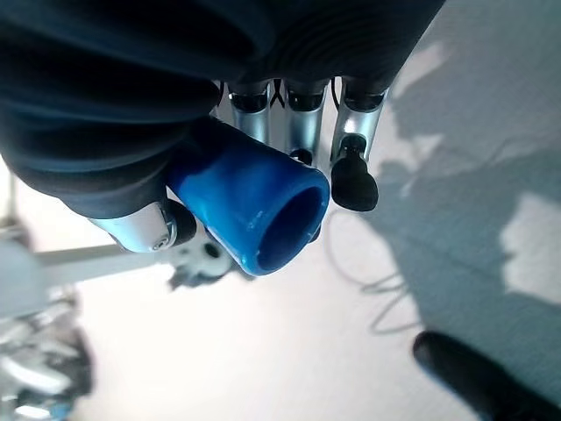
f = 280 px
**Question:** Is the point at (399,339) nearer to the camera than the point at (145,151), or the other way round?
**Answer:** point at (145,151)

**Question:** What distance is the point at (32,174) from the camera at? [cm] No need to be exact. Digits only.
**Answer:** 6

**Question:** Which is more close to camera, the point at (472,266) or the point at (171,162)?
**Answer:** point at (171,162)

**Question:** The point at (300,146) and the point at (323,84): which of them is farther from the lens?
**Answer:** point at (300,146)

